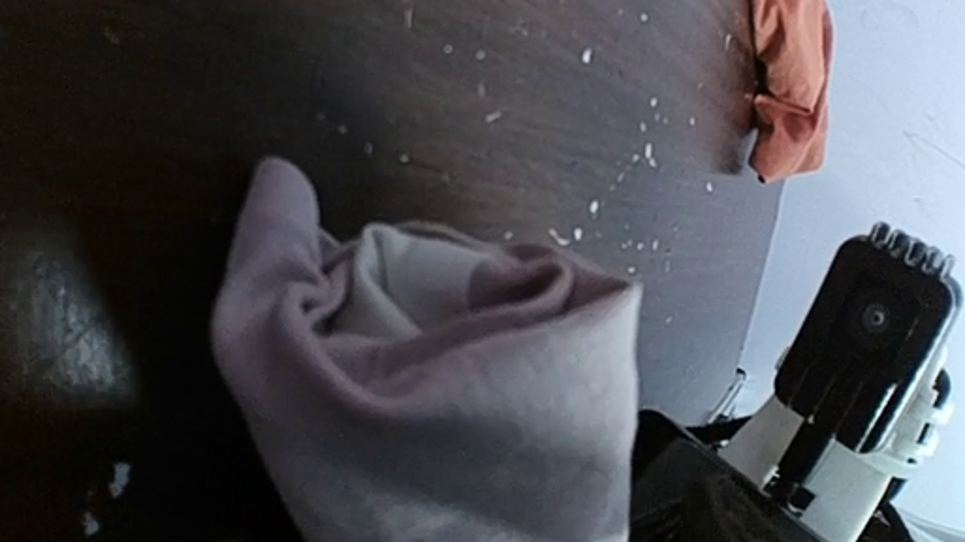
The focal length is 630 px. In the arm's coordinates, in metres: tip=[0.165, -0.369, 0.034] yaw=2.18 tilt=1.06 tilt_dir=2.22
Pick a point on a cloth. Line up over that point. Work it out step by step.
Cloth: at (433, 382)
Where the gripper would land: (387, 445)
Gap right in the image ≈ -0.018 m (as if seen from straight overhead; perspective puts the point's pixel right of the landing spot)
Gap up in the image ≈ 0.042 m
Image right, in the arm's axes = (cos(yaw), sin(yaw)) = (cos(2.18), sin(2.18)) = (-0.572, 0.820)
Image up, in the arm's axes = (-sin(yaw), cos(yaw)) = (-0.820, -0.572)
Move = gap right × image right + gap up × image up = -0.018 × (-0.572, 0.820) + 0.042 × (-0.820, -0.572) = (-0.024, -0.039) m
Goal = tip + move = (0.165, -0.369) + (-0.024, -0.039) = (0.141, -0.408) m
Distance to move = √((-0.024)² + (-0.039)²) = 0.046 m
Lined up already (within 0.02 m)? 0.046 ≥ 0.02, so no
